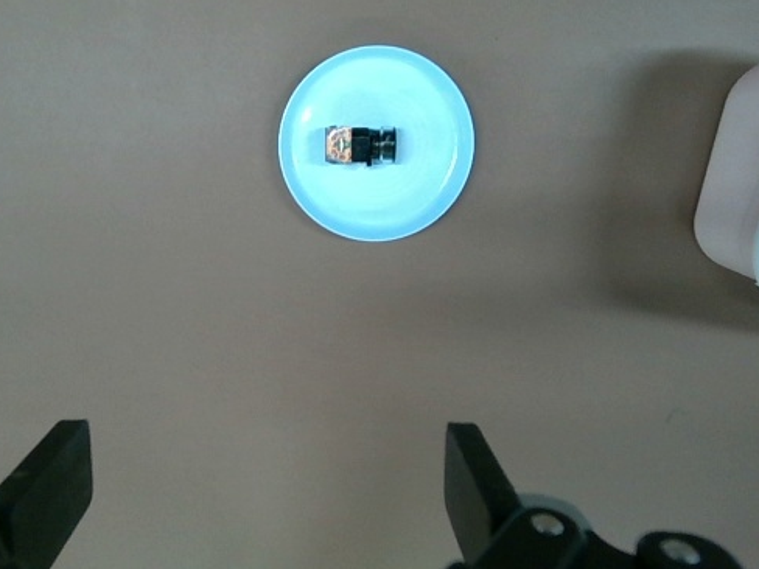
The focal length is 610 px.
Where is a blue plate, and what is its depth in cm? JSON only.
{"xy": [375, 87], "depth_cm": 58.0}
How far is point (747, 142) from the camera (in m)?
0.50
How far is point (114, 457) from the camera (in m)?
0.66
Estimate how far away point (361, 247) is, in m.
0.61
